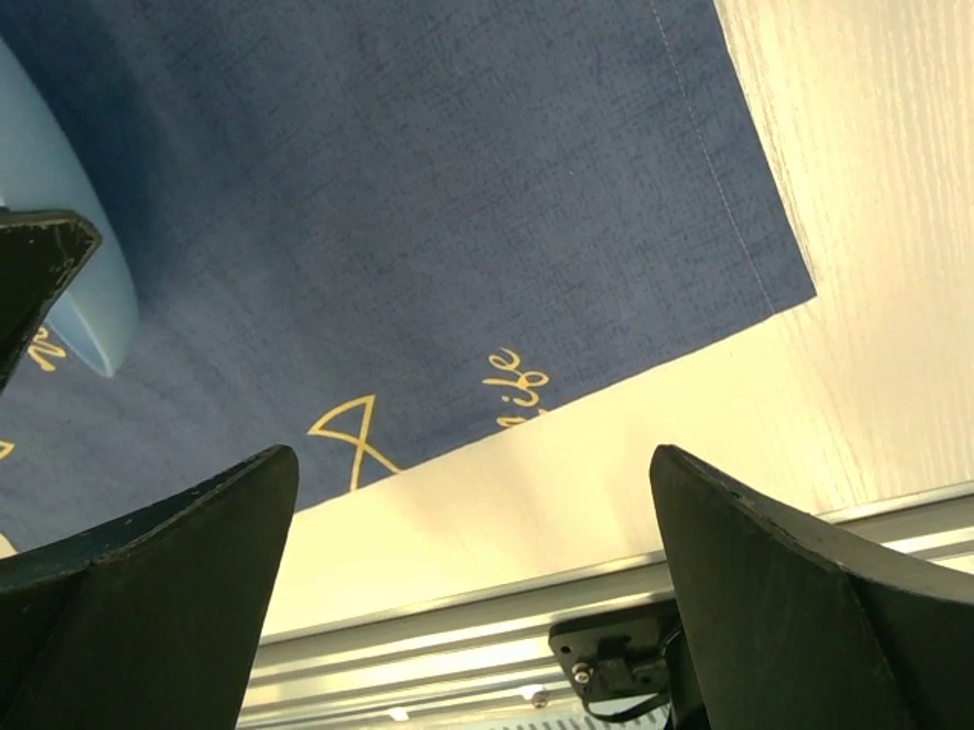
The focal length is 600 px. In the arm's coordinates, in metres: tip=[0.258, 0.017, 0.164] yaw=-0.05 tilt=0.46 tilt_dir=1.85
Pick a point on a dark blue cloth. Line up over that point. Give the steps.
Dark blue cloth: at (448, 216)
Going straight down, the gripper lands at: (526, 280)
Gap right in the image ≈ -0.037 m
Gap up in the image ≈ 0.029 m
Image right, in the arm's axes = (cos(yaw), sin(yaw)) = (cos(-0.05), sin(-0.05)) = (0.999, -0.050)
Image up, in the arm's axes = (-sin(yaw), cos(yaw)) = (0.050, 0.999)
Move = gap right * image right + gap up * image up = -0.037 * (0.999, -0.050) + 0.029 * (0.050, 0.999) = (-0.036, 0.031) m
Goal = tip + move = (0.258, 0.017) + (-0.036, 0.031) = (0.222, 0.048) m
Distance to move = sqrt((-0.036)^2 + 0.031^2) = 0.048 m
Lined up before the move (within 0.02 m)? 0.048 >= 0.02, so no
